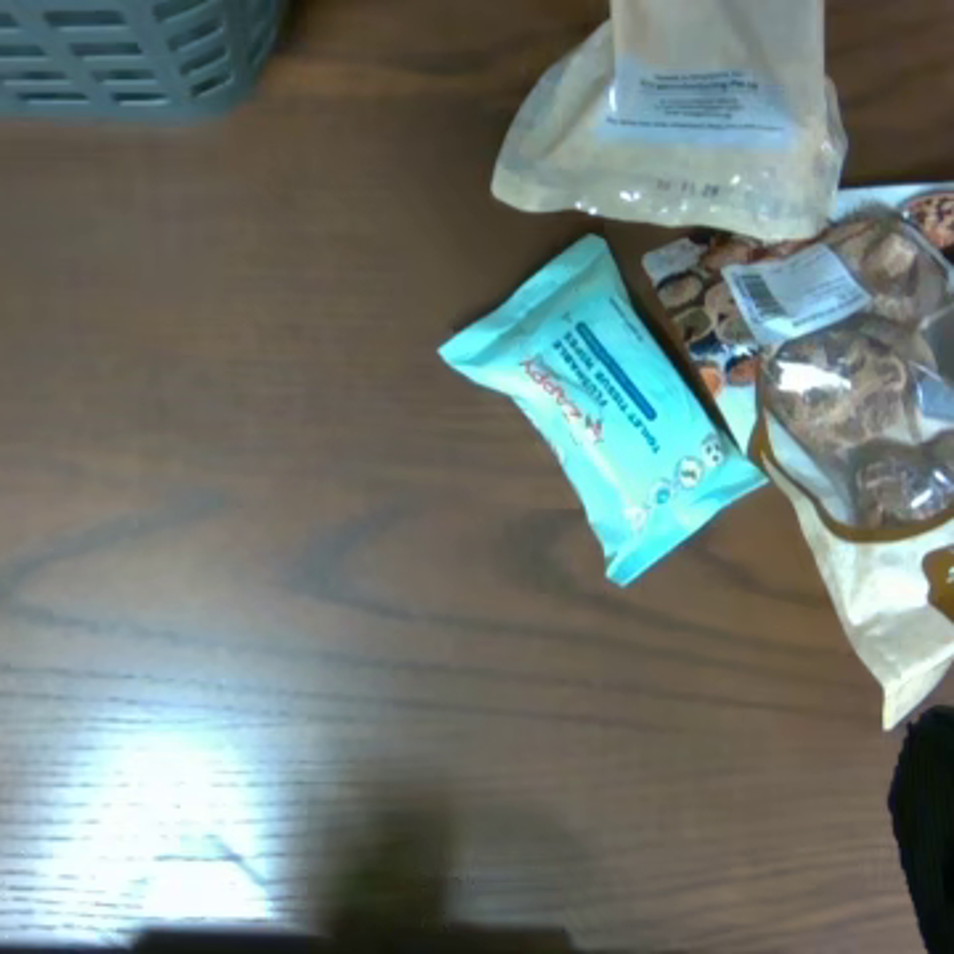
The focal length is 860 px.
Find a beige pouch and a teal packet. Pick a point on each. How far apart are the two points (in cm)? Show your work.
Beige pouch: pixel (677, 131), depth ≈ 33.4 cm
Teal packet: pixel (560, 348), depth ≈ 34.9 cm
Difference across the image ≈ 9.4 cm
Depth difference = 34.9 − 33.4 = 1.5 cm
Total distance = √(difference across the image² + depth difference²) = √(9.4² + 1.5²) = 9.5 cm
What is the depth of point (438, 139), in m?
0.385
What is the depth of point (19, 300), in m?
0.379
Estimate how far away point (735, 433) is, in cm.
34.8
